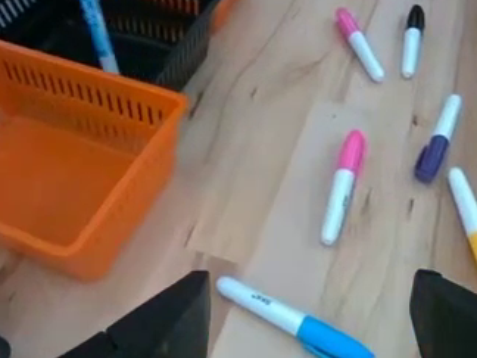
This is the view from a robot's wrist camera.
Prompt: If something struck the blue-capped marker seen at [331, 345] on its right as seen in the photo, would the blue-capped marker seen at [331, 345] move toward the middle or the edge of the frame?
Response: The middle.

Prompt: Of two statements, 'the pink marker seen at [354, 143] is left of the centre' and 'the pink marker seen at [354, 143] is right of the centre', which is true, the first or the second?
Response: The second.

Prompt: If I add a logo on one half, which half makes it overlap the pink marker seen at [354, 143], left or right?
Response: Right.

Prompt: Pushing the blue-capped marker seen at [331, 345] from its right side in the image, would it travel toward the middle or the edge of the photo?
Response: The middle.

